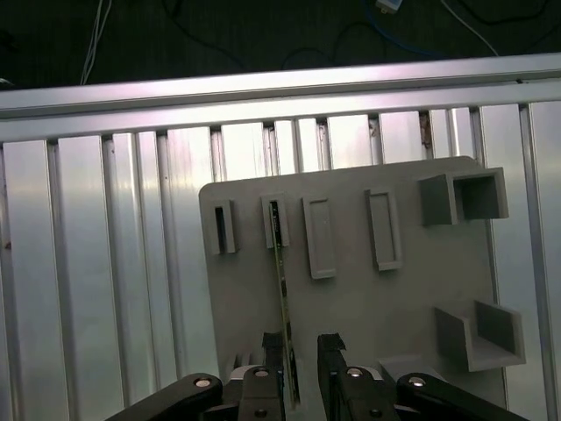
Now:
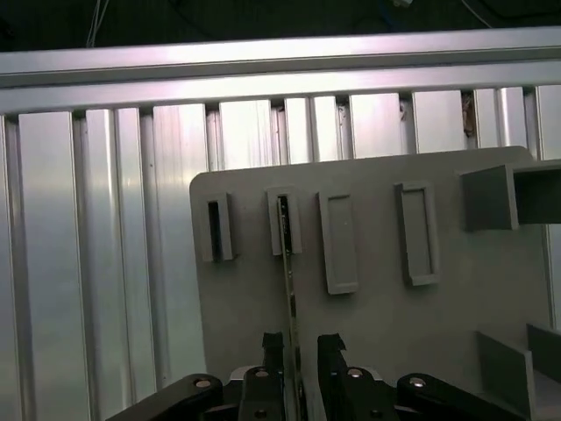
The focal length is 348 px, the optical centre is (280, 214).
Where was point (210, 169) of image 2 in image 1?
[215, 180]
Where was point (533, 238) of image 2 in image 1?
[478, 230]
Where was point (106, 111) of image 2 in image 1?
[129, 134]
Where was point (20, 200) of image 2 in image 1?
[60, 208]
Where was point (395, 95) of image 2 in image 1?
[365, 116]
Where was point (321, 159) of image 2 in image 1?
[305, 169]
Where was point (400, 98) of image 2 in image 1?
[369, 118]
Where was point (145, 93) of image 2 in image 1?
[160, 119]
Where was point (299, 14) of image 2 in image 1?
[291, 22]
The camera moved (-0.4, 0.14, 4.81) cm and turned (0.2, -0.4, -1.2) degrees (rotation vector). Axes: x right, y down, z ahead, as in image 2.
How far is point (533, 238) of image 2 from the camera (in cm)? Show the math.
Same point in image 1: (478, 230)
Lens distortion: small
Without the rotation = (478, 230) rotated by (-0.2, 0.4, 1.2) degrees = (481, 235)
Parallax in x = 481 - 533 = -52 px
Pixels from centre = 481 - 280 = 201 px
Depth = (focal length * move right - pixels from centre * move ahead) / parallax = (348 * (-0.4) - 201 * 4.81) / (-52) = (-139.2 - 966.81) / (-52) = -1106.01 / (-52) = 21.3 cm
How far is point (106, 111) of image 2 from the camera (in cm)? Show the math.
Same point in image 1: (129, 134)
Lens distortion: small
Without the rotation = (129, 134) rotated by (-0.2, 0.4, 1.2) degrees = (134, 132)
Parallax in x = 134 - 106 = 28 px
Pixels from centre = 134 - 280 = -146 px
Depth = (focal length * move right - pixels from centre * move ahead) / parallax = (348 * (-0.4) - (-146) * 4.81) / 28 = (-139.2 - (-702.26)) / 28 = 563.06 / 28 = 20.1 cm
